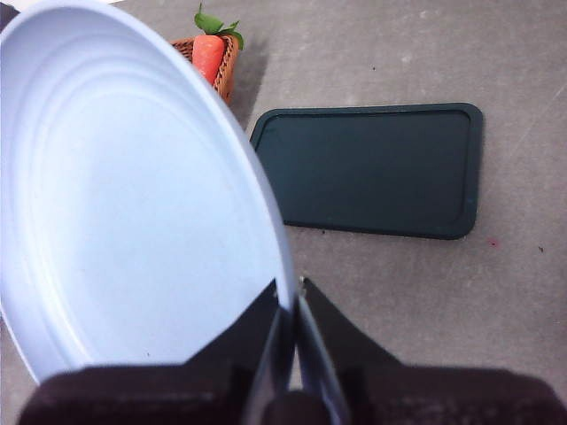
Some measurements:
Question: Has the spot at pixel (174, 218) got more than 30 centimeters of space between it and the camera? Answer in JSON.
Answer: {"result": false}

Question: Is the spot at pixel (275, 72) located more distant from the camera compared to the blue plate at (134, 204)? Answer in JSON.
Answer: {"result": true}

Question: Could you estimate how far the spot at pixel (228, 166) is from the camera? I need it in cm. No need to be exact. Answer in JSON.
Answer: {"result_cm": 15}

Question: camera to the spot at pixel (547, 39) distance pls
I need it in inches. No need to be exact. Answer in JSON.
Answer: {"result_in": 18}

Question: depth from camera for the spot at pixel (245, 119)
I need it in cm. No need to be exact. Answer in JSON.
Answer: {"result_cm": 55}

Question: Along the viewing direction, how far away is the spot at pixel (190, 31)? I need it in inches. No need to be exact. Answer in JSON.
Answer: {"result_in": 28}

